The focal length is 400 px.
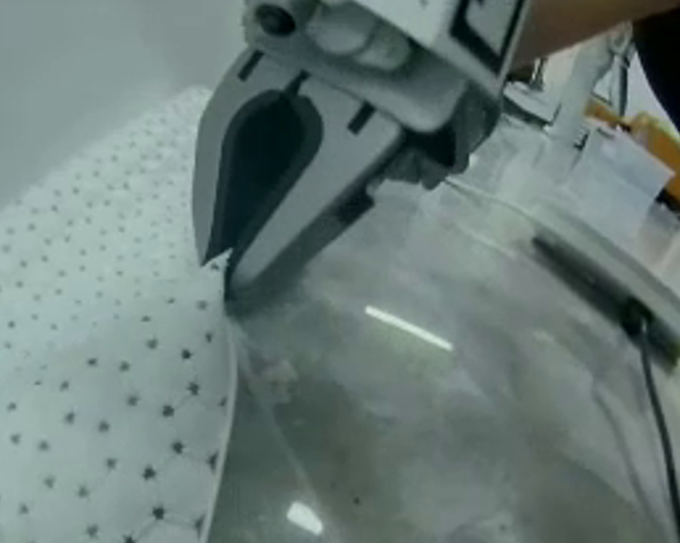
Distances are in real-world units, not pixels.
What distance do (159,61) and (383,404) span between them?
0.375m

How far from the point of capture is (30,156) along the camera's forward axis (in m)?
0.241

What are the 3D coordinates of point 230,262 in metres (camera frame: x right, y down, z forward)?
(-0.050, -0.006, 0.192)

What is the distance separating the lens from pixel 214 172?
20.4 centimetres

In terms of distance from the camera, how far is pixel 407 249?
0.407 m

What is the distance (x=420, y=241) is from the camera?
0.434m

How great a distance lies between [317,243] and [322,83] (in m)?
0.067

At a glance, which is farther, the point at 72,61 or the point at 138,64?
the point at 138,64

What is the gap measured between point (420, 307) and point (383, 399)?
3.74 inches

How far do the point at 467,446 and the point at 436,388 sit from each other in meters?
0.044

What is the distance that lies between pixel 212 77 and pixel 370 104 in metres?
0.412

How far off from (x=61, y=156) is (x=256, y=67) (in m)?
0.184

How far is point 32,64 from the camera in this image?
0.751 feet

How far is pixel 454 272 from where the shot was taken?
0.402 m

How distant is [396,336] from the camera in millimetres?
299

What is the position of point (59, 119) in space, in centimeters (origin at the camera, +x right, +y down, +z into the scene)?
(-19.2, -13.2, 26.5)

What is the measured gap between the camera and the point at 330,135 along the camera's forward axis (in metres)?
0.171

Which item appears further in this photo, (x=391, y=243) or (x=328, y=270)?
(x=391, y=243)

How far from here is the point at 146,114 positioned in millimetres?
378

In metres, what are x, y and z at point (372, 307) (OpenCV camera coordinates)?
(0.024, 0.025, 0.311)
